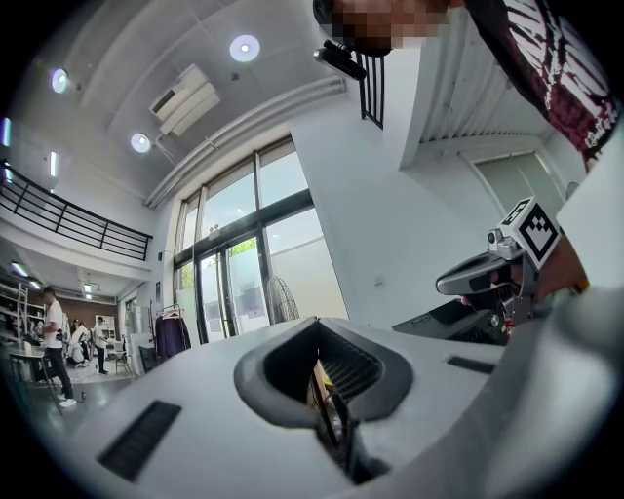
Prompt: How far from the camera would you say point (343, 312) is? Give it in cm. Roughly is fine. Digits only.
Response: 161

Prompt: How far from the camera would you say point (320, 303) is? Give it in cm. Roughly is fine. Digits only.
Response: 171

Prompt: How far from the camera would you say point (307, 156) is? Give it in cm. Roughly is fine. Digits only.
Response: 196

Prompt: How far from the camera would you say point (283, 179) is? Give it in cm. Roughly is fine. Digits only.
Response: 240

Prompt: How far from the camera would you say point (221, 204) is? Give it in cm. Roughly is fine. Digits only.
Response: 270

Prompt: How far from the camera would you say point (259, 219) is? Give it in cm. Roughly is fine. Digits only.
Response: 217

